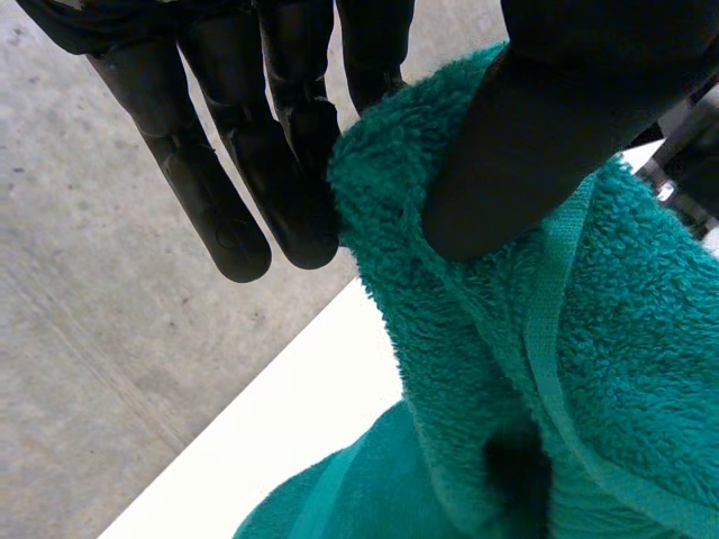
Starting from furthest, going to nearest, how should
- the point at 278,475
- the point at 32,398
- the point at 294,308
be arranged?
the point at 294,308, the point at 32,398, the point at 278,475

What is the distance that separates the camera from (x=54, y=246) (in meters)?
0.568

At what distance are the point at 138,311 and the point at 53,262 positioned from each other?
12.2cm

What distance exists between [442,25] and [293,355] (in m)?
0.969

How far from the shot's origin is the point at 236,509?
44.0 cm

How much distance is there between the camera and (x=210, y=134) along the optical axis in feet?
2.361

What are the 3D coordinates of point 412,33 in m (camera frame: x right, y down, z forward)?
(0.129, -0.592, 1.079)

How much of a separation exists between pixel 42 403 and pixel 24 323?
10.1 cm

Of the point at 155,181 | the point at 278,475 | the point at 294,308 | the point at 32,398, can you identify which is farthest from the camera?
the point at 294,308

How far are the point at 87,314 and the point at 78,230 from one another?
0.373ft

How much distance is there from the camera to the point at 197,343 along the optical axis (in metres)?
0.668

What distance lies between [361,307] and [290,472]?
318mm

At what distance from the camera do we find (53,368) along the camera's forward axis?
552mm

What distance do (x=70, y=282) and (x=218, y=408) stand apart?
0.274 meters

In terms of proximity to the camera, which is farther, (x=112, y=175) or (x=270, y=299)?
(x=270, y=299)

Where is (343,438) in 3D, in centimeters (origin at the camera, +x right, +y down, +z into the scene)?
(-1.7, 16.6, 44.1)

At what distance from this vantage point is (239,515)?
1.402 feet

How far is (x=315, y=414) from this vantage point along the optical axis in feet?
1.672

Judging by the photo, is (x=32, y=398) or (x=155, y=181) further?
(x=155, y=181)

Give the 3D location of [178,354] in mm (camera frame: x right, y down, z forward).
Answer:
(-269, 120, 649)

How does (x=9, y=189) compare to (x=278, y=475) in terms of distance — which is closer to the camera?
(x=278, y=475)

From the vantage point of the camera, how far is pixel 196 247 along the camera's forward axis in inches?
26.90

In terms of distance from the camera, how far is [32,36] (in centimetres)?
57.9
